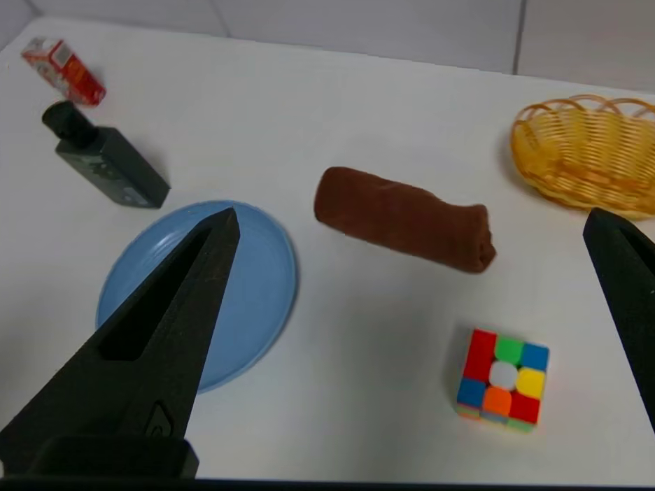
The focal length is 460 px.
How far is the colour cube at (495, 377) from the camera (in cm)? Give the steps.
True size ~ 5.4 cm
Opposite edges: (463, 370), (542, 389)
Apparent size = sqrt((542 - 463)**2 + (389 - 370)**2) = 81 px
Distance = focal length * true size / apparent size = 460 * 5.4 / 81 = 30.7 cm
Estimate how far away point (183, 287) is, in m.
0.088
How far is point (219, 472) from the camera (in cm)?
37.0
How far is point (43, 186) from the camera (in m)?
0.566
